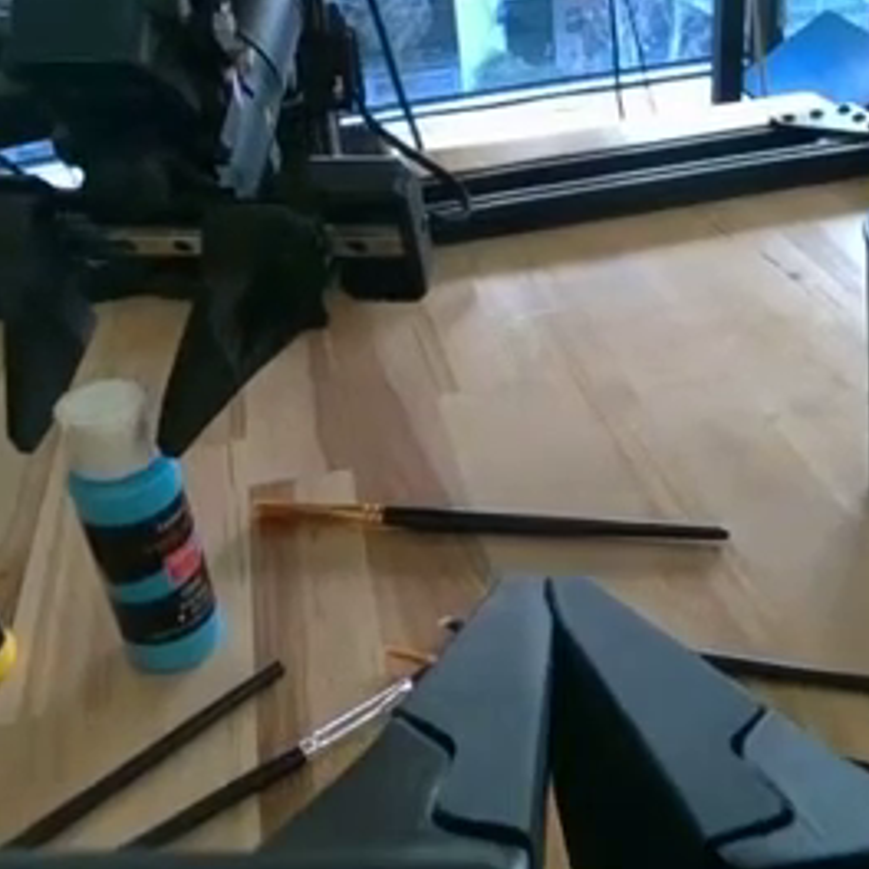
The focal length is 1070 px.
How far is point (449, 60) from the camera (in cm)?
340.0
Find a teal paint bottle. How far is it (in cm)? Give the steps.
Location: (126, 495)
Opposite edges: (90, 542), (189, 509)
Size in the image = sqrt((189 - 90)**2 + (542 - 509)**2) = 104 px
Physical size ~ 3.2 cm
Depth = focal length * physical size / size in the image = 1070 * 3.2 / 104 = 32.9 cm
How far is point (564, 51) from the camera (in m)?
3.44
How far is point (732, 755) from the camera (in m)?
0.07
